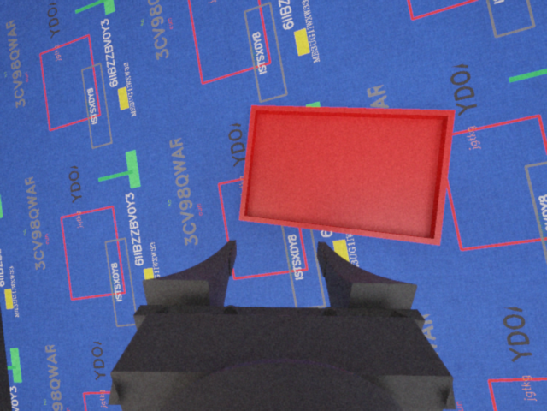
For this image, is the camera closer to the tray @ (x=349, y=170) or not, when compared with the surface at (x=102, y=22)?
yes
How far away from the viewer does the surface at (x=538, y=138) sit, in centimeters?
19.1 cm
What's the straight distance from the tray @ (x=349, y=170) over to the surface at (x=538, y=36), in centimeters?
17.8 cm
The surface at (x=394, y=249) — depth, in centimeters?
21.1 cm
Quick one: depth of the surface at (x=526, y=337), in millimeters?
191 mm
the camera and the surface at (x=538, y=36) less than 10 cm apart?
no
